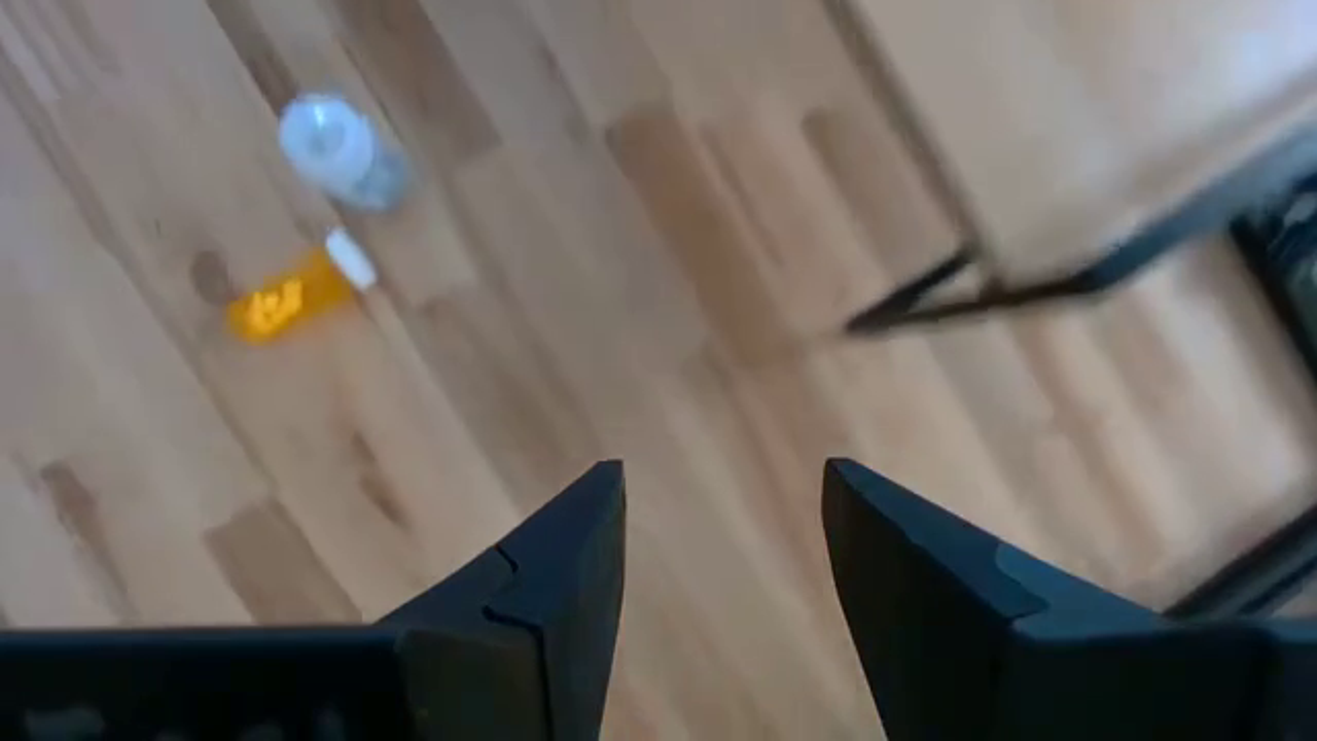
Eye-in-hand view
Roughly where is the orange bottle relative to the camera, in centimeters? Use x right, y down, z forward for the axes and give x, y, z. -17.0, -4.0, 31.7
